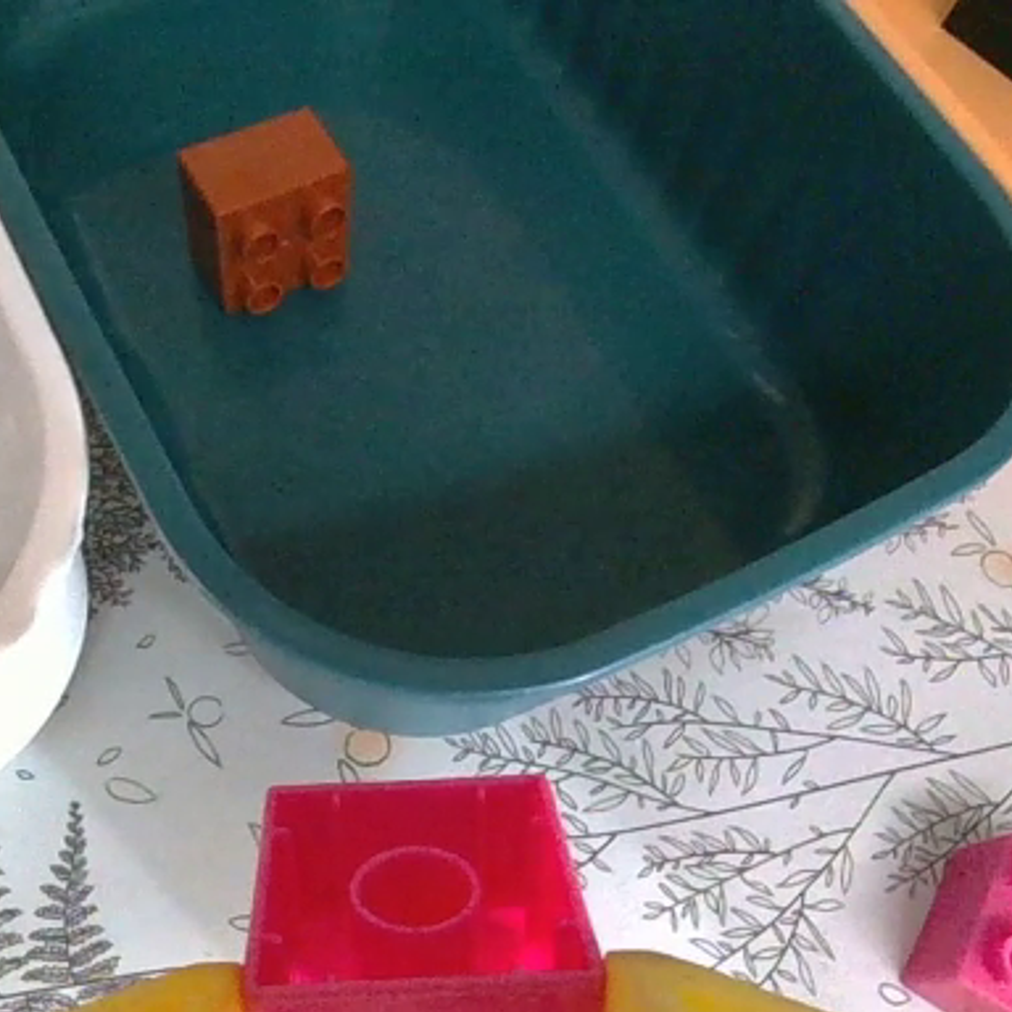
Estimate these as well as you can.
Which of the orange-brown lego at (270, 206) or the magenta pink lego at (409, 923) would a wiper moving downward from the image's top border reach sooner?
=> the orange-brown lego
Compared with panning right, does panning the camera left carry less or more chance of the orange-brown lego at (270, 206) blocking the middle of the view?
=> more
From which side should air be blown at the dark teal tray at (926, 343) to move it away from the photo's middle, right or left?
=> left
